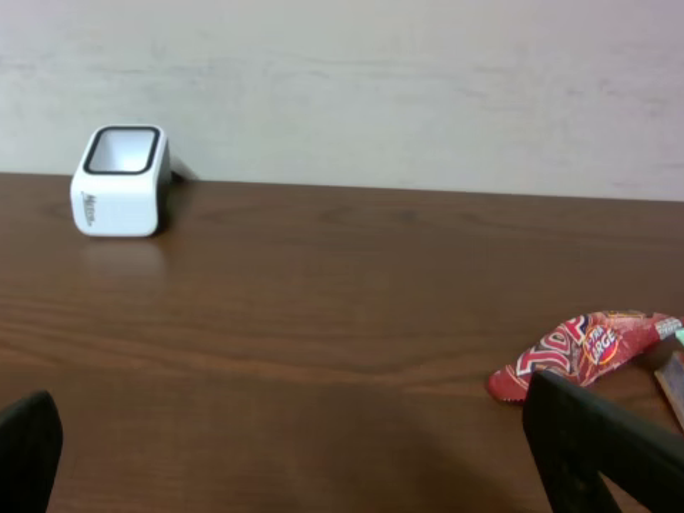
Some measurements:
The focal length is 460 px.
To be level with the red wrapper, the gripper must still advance 19.8 cm.
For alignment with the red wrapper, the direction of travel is right.
